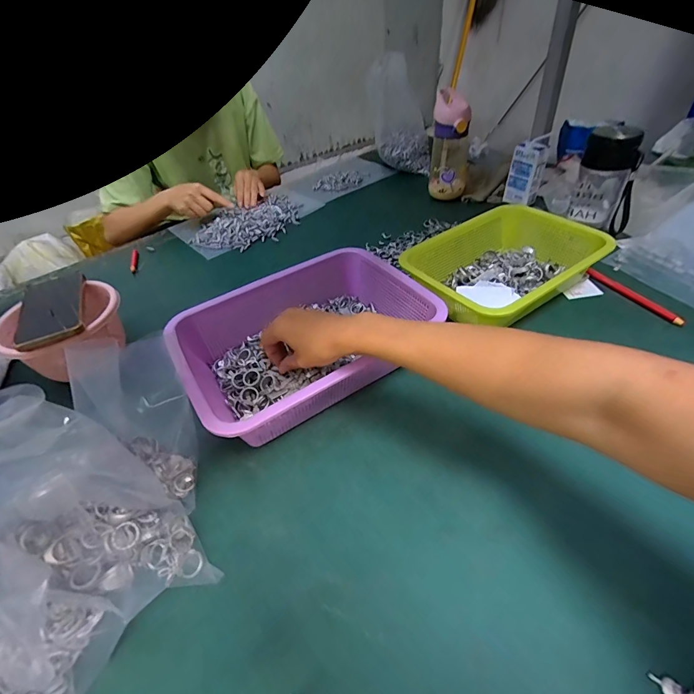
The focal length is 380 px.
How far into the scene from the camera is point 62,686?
11.23 inches

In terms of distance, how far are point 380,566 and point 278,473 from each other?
137mm

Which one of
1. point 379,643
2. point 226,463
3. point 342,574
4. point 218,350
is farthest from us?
point 218,350

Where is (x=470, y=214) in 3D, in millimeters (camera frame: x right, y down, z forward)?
(277, -298, 859)

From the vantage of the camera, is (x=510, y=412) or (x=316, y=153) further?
(x=316, y=153)

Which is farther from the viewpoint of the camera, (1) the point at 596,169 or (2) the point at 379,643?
(1) the point at 596,169

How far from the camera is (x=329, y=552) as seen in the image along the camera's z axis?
0.344 m

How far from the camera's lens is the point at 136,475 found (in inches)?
15.54

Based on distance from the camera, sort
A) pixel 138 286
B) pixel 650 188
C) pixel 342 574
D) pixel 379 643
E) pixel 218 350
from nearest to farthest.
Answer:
pixel 379 643 → pixel 342 574 → pixel 218 350 → pixel 138 286 → pixel 650 188

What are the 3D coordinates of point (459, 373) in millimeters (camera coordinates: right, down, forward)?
(88, 21, 300)

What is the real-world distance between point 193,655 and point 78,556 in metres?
0.139

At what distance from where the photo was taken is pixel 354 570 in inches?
13.08

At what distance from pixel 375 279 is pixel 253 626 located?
1.386ft

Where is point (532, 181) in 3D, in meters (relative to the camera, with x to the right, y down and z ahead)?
(0.386, -0.343, 0.794)

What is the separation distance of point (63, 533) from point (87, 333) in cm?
23.2

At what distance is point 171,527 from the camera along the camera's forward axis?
0.361 metres

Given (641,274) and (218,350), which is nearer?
(218,350)

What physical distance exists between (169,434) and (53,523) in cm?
12.3

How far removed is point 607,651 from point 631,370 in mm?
209

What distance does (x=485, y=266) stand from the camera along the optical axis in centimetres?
61.3

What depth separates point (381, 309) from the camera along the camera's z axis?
559 mm

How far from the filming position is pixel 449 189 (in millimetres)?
853

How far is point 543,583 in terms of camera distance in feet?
1.024
